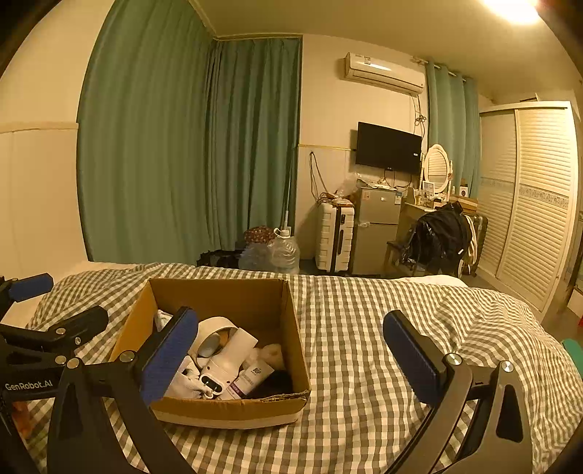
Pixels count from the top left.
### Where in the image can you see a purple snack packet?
I can't tell, because I don't see any purple snack packet.

